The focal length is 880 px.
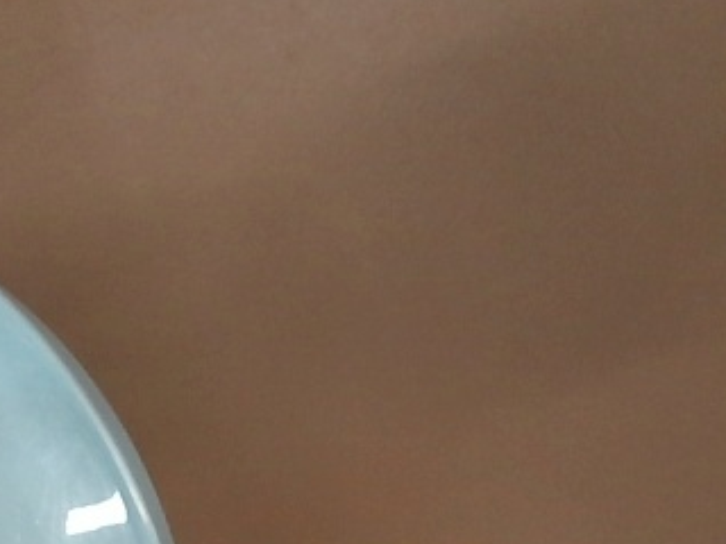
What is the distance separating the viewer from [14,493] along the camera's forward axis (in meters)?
0.163

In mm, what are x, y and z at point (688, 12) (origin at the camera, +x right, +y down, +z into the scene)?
(170, -136, 507)

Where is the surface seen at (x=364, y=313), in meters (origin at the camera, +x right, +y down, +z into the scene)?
(0.000, 0.024, 0.503)

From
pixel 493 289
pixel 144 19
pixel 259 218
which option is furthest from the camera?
pixel 493 289

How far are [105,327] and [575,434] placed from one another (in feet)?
0.939

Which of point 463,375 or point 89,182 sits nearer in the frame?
point 89,182

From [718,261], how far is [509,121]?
152mm

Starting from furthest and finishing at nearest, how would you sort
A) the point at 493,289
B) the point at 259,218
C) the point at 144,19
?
the point at 493,289 → the point at 259,218 → the point at 144,19

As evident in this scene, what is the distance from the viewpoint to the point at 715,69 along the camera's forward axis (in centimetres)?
51.6

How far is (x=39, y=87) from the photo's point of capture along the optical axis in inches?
17.61

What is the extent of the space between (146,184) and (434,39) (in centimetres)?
17.0

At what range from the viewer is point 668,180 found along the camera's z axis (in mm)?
523

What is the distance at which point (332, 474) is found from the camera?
1.700 feet

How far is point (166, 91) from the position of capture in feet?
1.510

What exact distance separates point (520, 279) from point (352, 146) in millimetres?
124

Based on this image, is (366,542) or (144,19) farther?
(366,542)

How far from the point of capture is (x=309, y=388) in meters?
0.505

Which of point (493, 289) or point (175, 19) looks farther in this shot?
point (493, 289)

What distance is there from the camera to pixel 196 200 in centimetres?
47.3

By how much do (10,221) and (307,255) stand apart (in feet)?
0.533

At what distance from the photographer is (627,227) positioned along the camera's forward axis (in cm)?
52.4

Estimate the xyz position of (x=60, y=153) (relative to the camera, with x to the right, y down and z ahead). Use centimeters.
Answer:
(-16.0, -6.3, 45.5)

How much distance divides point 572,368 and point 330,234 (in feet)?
0.547
